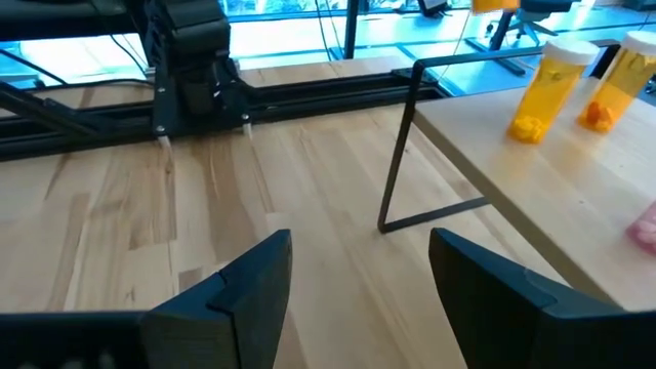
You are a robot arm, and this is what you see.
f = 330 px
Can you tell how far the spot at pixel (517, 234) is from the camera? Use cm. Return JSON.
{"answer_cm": 35.6}
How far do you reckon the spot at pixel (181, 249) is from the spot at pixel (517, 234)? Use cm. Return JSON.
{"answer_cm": 34.5}
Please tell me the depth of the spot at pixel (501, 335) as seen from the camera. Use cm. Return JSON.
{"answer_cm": 6.9}
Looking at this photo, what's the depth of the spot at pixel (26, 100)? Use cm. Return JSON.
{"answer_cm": 36.1}
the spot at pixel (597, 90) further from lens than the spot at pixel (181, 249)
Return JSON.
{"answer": false}
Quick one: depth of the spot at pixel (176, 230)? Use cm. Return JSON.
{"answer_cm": 33.3}
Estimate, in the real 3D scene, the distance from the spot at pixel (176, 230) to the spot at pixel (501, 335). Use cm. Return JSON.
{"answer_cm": 32.7}
